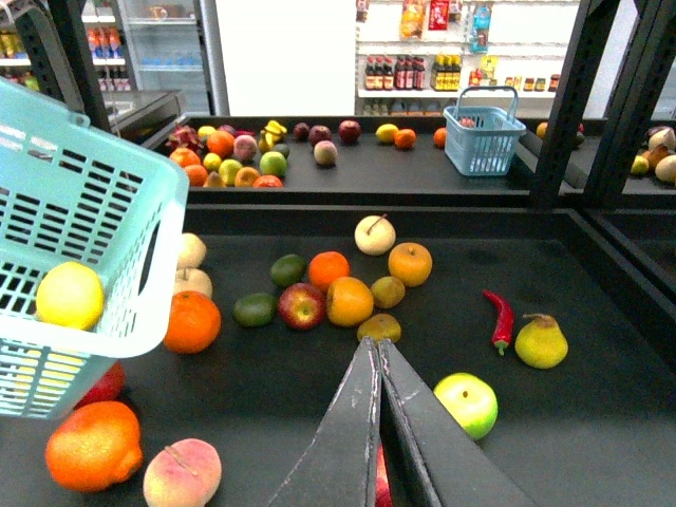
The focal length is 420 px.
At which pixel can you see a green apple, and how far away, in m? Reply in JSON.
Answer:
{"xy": [465, 404], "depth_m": 0.524}

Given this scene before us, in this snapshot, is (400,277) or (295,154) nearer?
(400,277)

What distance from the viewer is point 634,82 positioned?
86.1 centimetres

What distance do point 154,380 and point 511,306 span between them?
2.041 ft

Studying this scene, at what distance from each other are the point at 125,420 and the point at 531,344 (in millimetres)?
566

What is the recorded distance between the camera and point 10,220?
19.58 inches

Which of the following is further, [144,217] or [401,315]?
[401,315]

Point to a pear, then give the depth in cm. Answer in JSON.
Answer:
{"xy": [541, 342], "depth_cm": 62.6}

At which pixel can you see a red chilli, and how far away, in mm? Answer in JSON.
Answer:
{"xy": [502, 320], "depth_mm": 714}

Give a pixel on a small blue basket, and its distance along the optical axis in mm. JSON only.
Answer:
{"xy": [485, 138], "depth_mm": 1289}

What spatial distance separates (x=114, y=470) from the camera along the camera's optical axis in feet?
1.523

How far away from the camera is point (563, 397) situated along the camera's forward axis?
60.4 centimetres

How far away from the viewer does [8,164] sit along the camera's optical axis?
0.466 meters

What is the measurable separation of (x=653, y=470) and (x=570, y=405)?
0.363ft

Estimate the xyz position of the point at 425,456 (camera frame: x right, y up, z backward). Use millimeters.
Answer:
(13, -31, -65)

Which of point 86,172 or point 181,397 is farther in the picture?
point 181,397

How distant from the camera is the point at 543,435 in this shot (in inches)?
21.75

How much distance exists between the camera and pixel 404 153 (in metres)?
1.535

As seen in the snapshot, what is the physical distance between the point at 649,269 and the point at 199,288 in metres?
0.811

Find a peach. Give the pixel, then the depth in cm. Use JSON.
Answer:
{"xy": [182, 476], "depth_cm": 44.1}

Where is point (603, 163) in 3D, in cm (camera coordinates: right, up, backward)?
(61.5, 22.2, -96.5)

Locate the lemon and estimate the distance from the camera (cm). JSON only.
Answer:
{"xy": [70, 295], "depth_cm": 48.7}

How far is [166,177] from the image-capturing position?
49.6 centimetres
